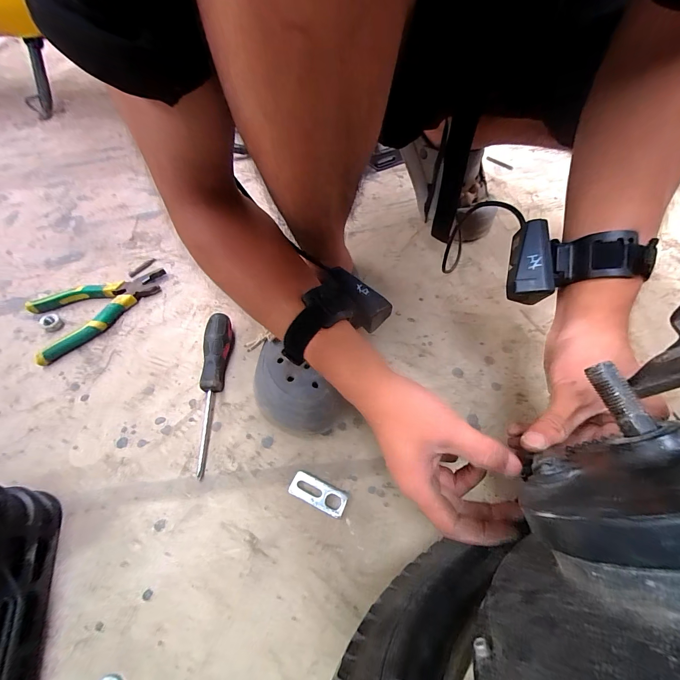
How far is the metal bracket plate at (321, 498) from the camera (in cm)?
32.8
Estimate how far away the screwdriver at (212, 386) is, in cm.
39.2
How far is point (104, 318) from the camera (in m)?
0.477
